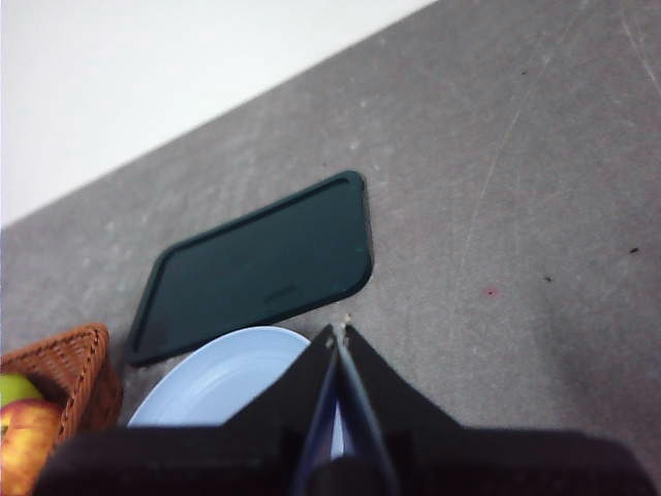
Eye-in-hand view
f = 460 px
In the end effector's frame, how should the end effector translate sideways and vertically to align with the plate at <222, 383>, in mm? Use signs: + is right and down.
(-97, 175)

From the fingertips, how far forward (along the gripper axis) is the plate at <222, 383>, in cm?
21.6

